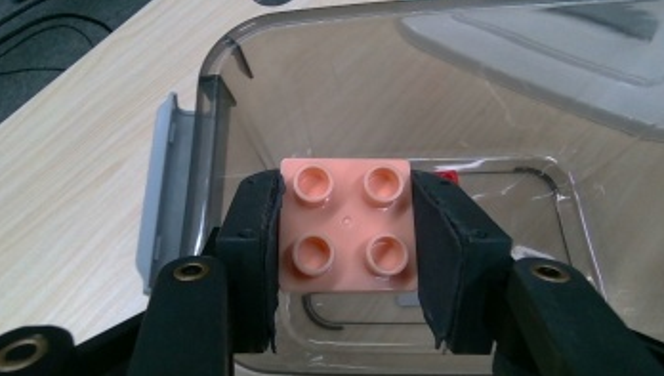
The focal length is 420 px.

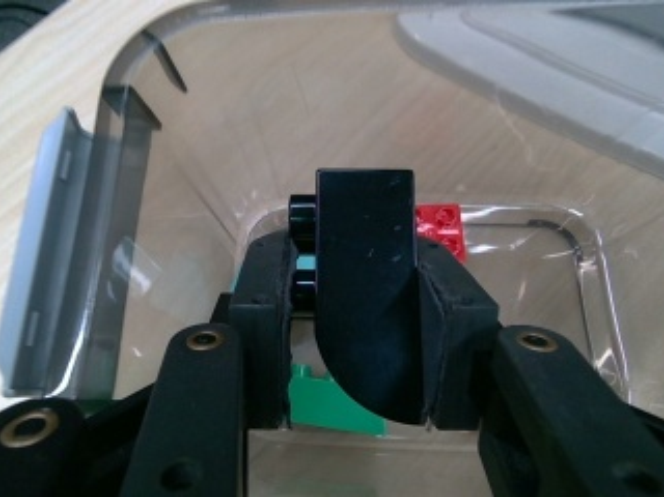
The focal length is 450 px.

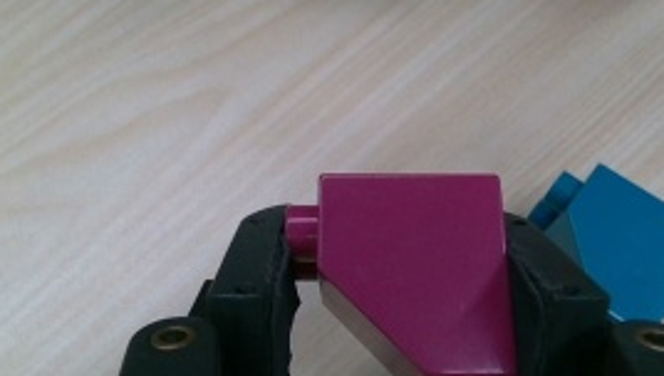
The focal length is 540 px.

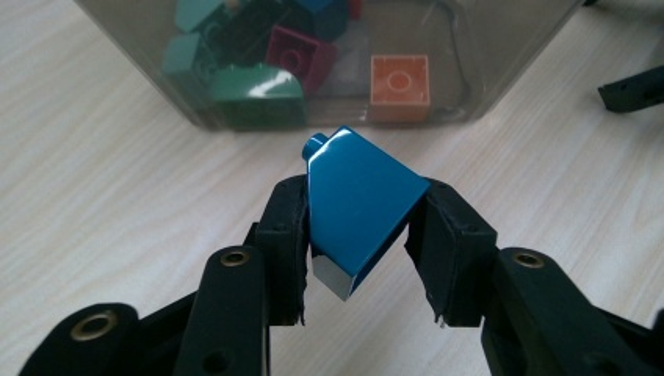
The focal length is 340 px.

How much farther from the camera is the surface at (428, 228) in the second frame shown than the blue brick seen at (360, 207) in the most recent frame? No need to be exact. 14 cm
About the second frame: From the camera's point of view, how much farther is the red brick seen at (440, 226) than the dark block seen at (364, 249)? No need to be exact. ~14 cm
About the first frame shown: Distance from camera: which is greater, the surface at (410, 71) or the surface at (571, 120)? The surface at (571, 120)
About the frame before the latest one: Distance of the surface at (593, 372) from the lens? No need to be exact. ~7 cm
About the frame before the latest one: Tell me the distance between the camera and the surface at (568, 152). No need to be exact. ~16 cm
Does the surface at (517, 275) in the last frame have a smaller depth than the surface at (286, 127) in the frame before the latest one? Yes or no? Yes
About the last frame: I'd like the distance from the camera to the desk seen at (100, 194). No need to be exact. ~20 cm
